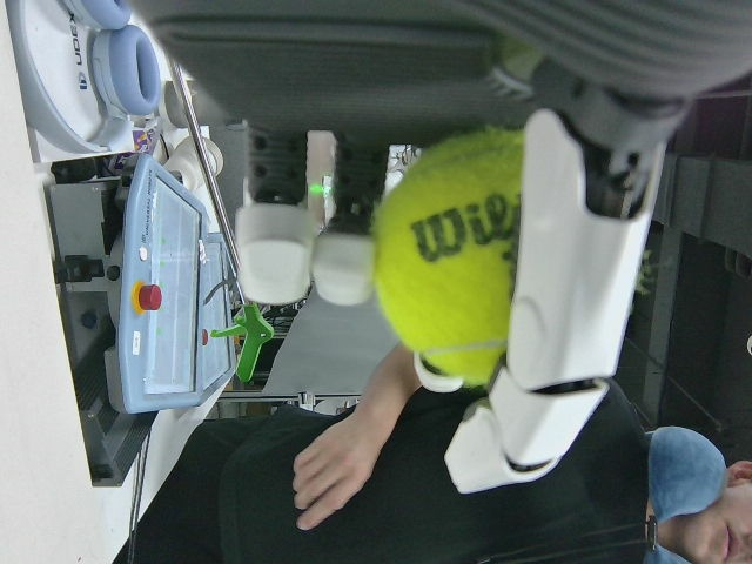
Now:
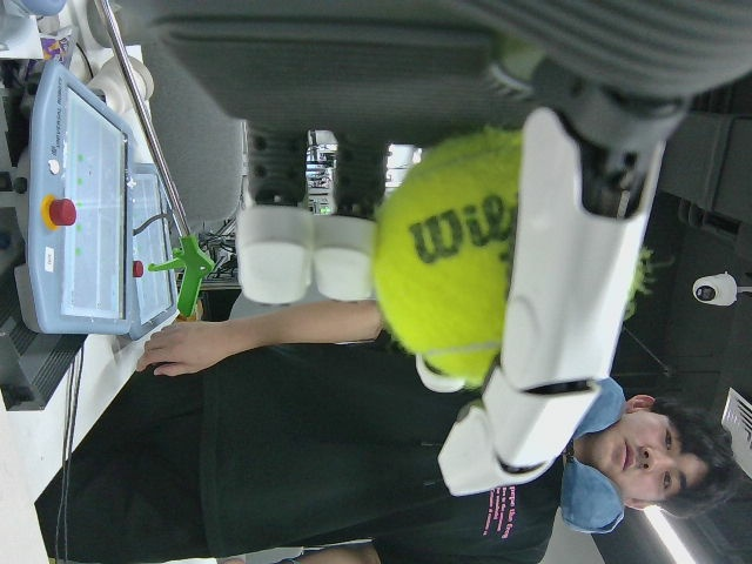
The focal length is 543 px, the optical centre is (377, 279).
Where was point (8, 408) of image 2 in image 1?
[92, 484]
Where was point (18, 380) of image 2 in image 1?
[100, 458]
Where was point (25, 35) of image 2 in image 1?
[122, 134]
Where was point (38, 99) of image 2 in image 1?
[131, 191]
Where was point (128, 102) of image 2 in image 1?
[201, 179]
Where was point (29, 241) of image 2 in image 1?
[120, 326]
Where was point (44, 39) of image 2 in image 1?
[134, 132]
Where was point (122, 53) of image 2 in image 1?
[198, 136]
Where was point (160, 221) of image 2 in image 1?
[222, 288]
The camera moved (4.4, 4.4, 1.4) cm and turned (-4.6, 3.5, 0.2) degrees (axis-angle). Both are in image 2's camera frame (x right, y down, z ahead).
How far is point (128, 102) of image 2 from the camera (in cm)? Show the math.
Match in image 1: (201, 179)
Lens distortion: small
With the camera's turn undone = (201, 179) rotated by (4.6, -3.5, -0.2) degrees = (159, 131)
Parallax in x = 159 - 128 = 31 px
Pixels from centre = 159 - 377 = -218 px
Depth = (focal length * move right - pixels from centre * move ahead) / parallax = (543 * 4.4 - (-218) * 1.4) / 31 = (2389.2 - (-305.2)) / 31 = 2694.4 / 31 = 86.9 cm
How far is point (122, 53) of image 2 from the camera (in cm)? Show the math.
Match in image 1: (198, 136)
Lens distortion: small
With the camera's turn undone = (198, 136) rotated by (4.6, -3.5, -0.2) degrees = (155, 85)
Parallax in x = 155 - 122 = 33 px
Pixels from centre = 155 - 377 = -222 px
Depth = (focal length * move right - pixels from centre * move ahead) / parallax = (543 * 4.4 - (-222) * 1.4) / 33 = (2389.2 - (-310.8)) / 33 = 2700 / 33 = 81.8 cm
